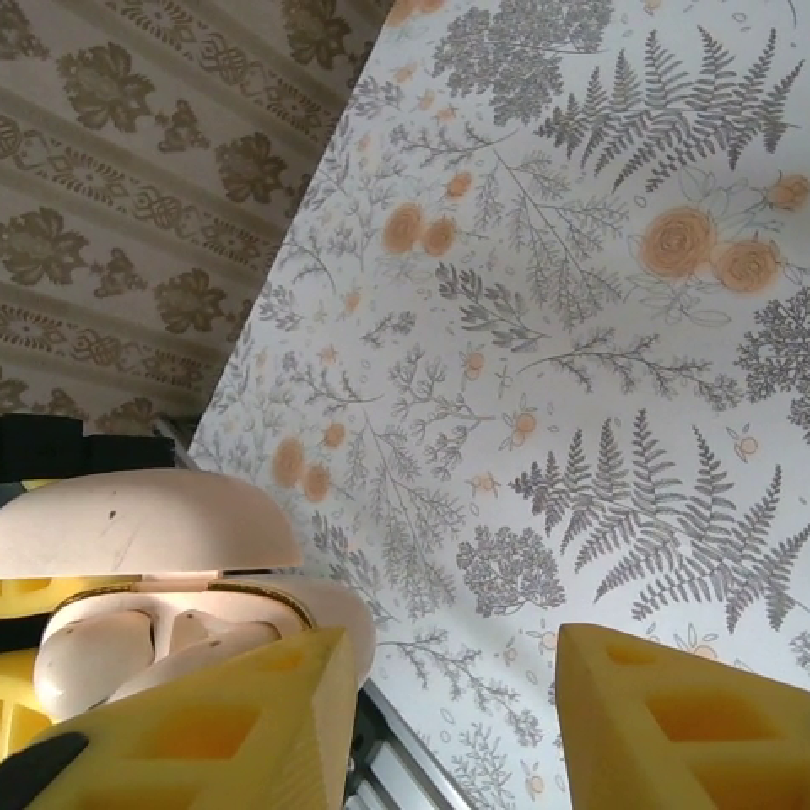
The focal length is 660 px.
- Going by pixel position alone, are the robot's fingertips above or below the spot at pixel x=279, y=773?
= Above.
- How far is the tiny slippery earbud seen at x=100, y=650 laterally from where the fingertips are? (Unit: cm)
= left by 5.2
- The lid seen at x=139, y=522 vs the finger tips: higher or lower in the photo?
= Higher.
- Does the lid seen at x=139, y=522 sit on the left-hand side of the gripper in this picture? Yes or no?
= Yes.
